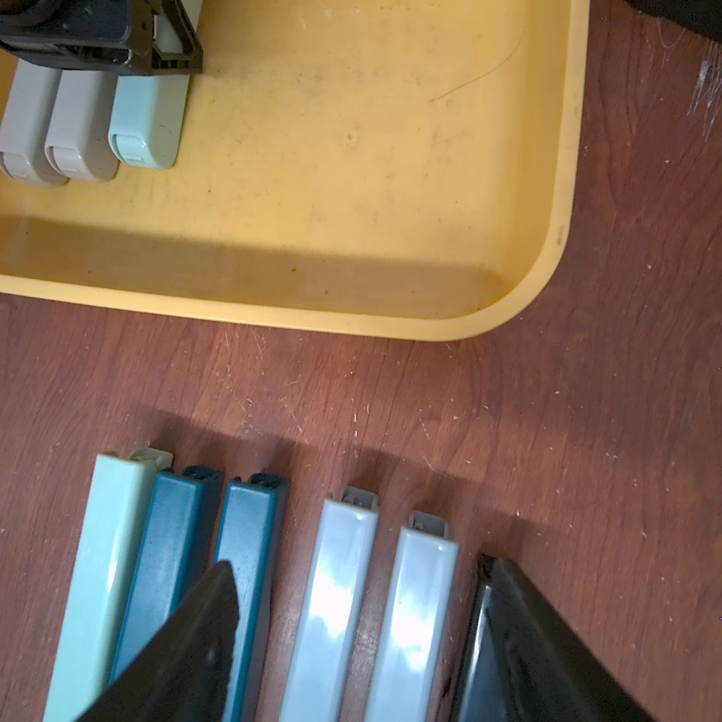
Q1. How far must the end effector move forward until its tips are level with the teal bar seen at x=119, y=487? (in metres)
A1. 0.093 m

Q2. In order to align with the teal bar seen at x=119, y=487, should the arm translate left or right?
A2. left

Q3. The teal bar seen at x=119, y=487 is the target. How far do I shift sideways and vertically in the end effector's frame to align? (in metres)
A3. left by 0.129 m, down by 0.060 m

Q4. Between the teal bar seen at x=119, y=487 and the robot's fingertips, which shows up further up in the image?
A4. the teal bar seen at x=119, y=487

